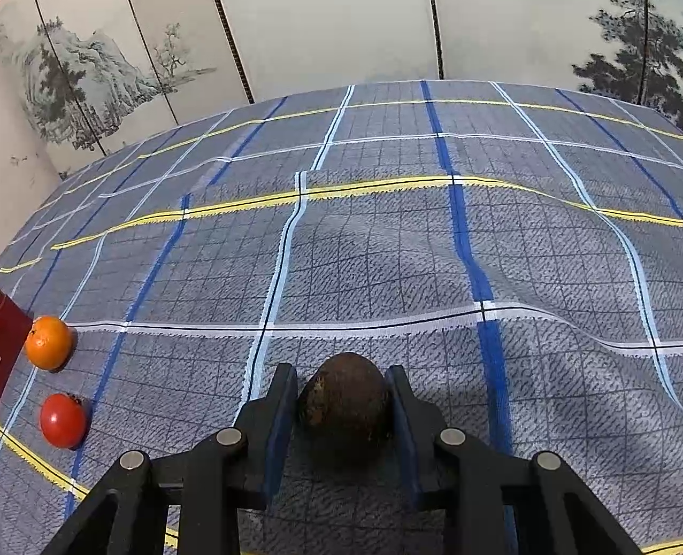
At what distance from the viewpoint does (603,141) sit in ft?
0.763

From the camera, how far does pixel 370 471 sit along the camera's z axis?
10.1cm

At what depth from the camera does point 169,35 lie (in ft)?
2.353

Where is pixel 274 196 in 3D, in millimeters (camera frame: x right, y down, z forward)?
(-50, -60, 235)

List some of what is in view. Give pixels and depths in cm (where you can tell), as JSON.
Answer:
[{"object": "loose mandarin", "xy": [48, 344]}, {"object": "red tomato", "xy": [63, 419]}, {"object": "brown fruit", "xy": [347, 399], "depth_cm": 9.8}]

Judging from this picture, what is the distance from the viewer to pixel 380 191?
0.207m

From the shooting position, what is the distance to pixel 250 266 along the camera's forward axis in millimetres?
191

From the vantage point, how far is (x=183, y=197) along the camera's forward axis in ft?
0.883

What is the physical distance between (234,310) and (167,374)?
0.167ft

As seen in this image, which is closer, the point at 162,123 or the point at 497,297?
the point at 497,297

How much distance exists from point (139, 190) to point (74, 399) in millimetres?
290

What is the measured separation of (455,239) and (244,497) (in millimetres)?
158

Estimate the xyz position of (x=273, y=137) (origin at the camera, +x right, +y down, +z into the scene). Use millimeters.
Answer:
(-75, -156, 335)

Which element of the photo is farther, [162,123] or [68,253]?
[162,123]

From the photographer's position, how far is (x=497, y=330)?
116mm

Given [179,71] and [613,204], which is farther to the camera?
[179,71]

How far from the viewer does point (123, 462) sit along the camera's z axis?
0.058 metres

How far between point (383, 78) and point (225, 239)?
2.215 ft
